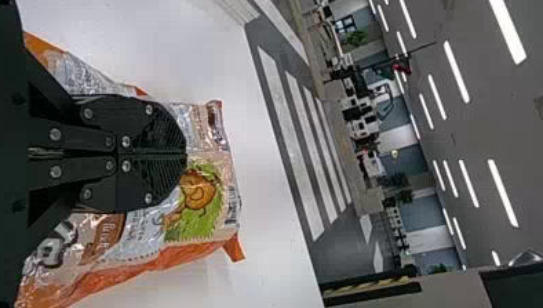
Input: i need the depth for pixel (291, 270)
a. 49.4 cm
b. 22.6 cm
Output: a.
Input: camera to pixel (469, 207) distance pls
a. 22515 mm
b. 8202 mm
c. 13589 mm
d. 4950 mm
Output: b.
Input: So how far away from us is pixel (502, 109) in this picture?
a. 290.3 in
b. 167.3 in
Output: b.
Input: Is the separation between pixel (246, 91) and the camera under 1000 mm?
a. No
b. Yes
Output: b.
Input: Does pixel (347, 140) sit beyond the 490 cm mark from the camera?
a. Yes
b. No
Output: a.
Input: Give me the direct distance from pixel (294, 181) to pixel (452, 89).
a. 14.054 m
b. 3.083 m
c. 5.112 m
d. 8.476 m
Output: c.
